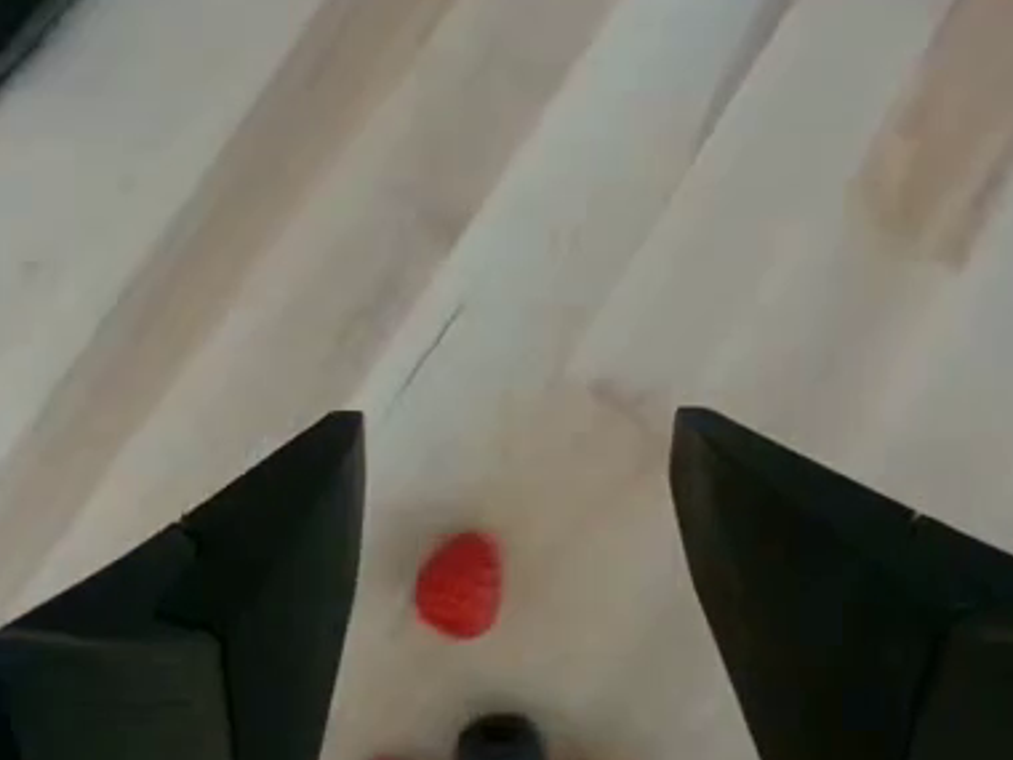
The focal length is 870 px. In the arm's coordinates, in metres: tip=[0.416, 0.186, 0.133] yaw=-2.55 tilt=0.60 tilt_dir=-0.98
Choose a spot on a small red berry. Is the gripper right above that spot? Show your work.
Small red berry: at (459, 588)
Spot straight below the gripper: (490, 494)
Offset right in the picture ≈ -0.010 m
Offset up in the picture ≈ -0.025 m
Picture right, in the arm's axes = (cos(yaw), sin(yaw)) = (cos(-2.55), sin(-2.55)) = (-0.830, -0.558)
Picture up, in the arm's axes = (-sin(yaw), cos(yaw)) = (0.558, -0.830)
Move = offset right × picture right + offset up × picture up = -0.010 × (-0.830, -0.558) + (-0.025) × (0.558, -0.830) = (-0.006, 0.026) m
New position = tip + move = (0.416, 0.186) + (-0.006, 0.026) = (0.410, 0.212) m
Distance to move = √((-0.006)² + 0.026²) = 0.027 m
Lined up (within 0.02 m)? 0.027 ≥ 0.02, so no
